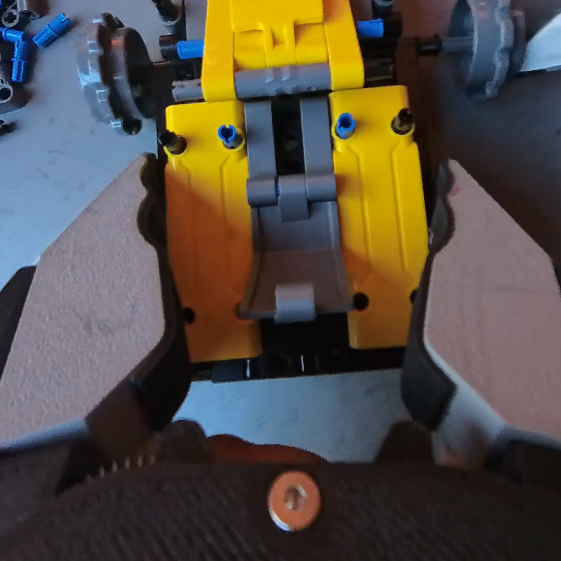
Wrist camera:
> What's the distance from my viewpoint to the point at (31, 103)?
About 6.5 in.
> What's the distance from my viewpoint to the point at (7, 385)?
About 2.8 in.
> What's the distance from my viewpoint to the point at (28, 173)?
About 6.5 in.
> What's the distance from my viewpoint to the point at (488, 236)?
About 3.7 in.
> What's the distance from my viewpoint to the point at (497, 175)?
About 6.0 in.
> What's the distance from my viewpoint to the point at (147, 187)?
About 4.3 in.
